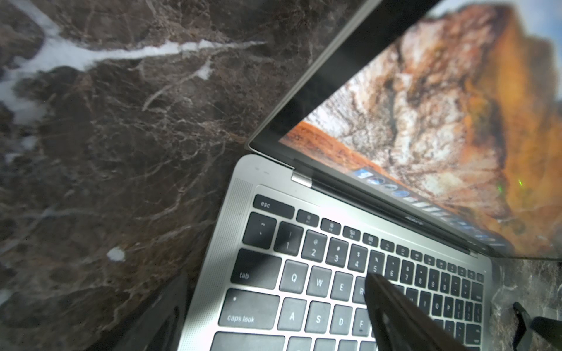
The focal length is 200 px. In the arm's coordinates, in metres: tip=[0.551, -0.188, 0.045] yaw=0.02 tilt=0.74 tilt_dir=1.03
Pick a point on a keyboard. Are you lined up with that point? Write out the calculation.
Keyboard: at (307, 305)
Going straight down, the gripper lands at: (265, 272)
Offset right in the picture ≈ 0.027 m
Offset up in the picture ≈ -0.022 m
Picture right, in the arm's axes = (cos(yaw), sin(yaw)) = (cos(0.02), sin(0.02)) = (1.000, 0.020)
Picture up, in the arm's axes = (-sin(yaw), cos(yaw)) = (-0.020, 1.000)
Move = offset right × picture right + offset up × picture up = 0.027 × (1.000, 0.020) + (-0.022) × (-0.020, 1.000) = (0.027, -0.021) m
Target = tip + move = (0.551, -0.188) + (0.027, -0.021) = (0.578, -0.209) m
Length of the move = √(0.027² + (-0.021)²) = 0.034 m
Lined up (within 0.02 m)? 0.034 ≥ 0.02, so no
